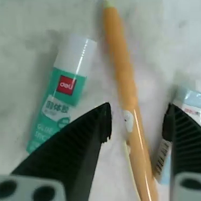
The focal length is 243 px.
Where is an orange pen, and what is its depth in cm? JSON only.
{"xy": [126, 98], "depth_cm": 15.3}
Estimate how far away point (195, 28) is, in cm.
16.9
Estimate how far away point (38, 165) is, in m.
0.08
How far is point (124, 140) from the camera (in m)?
0.16
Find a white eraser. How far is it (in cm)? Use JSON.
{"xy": [194, 100], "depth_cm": 15.8}
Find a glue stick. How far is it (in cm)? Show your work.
Pixel: (61, 98)
Opposite edges: (46, 90), (78, 102)
Apparent size = sqrt((78 - 46)^2 + (102 - 90)^2) = 34 px
Real size ≈ 1.9 cm
Depth = focal length * real size / apparent size = 243 * 1.9 / 34 = 13.6 cm
